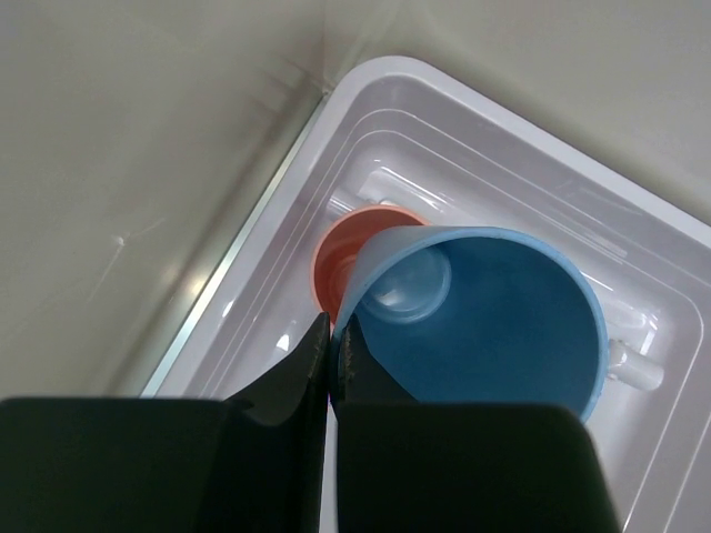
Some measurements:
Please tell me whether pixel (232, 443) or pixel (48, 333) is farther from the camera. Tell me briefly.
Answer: Pixel (48, 333) is the more distant one.
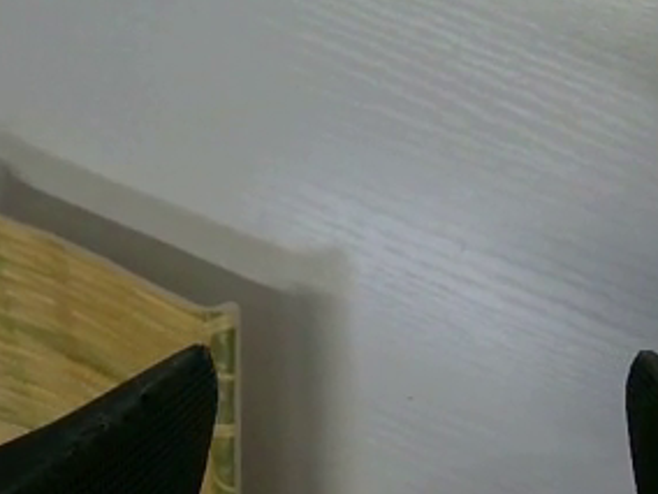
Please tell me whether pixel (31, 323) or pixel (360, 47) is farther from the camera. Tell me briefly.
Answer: Pixel (31, 323) is the more distant one.
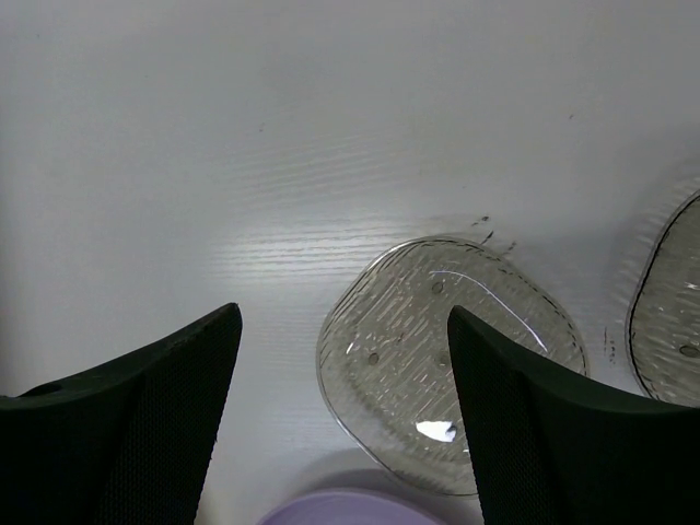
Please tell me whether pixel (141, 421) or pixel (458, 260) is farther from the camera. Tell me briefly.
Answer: Pixel (458, 260) is the more distant one.
